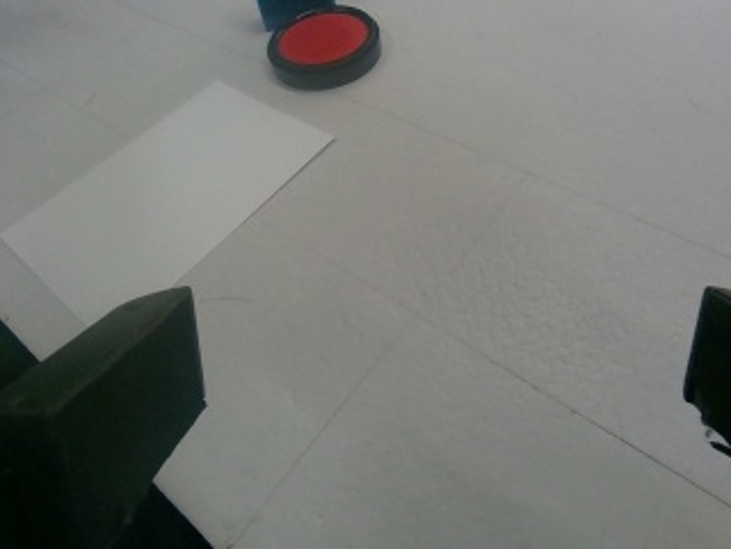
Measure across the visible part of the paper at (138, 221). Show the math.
Physical size ≈ 14.6 cm
Edges: (50, 285), (286, 116)
Size in pixels = √((286 − 50)² + (285 − 116)²) = 290 px
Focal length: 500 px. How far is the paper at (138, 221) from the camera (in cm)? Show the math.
Distance from the camera = focal length × physical size ÷ size in pixels = 500 × 14.6 ÷ 290 = 25.2 cm
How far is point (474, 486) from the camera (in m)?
0.17
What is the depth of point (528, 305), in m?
0.20
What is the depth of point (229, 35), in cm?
33.4
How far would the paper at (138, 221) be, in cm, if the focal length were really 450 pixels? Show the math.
Distance from the camera = focal length × physical size ÷ size in pixels = 450 × 14.6 ÷ 290 = 22.7 cm
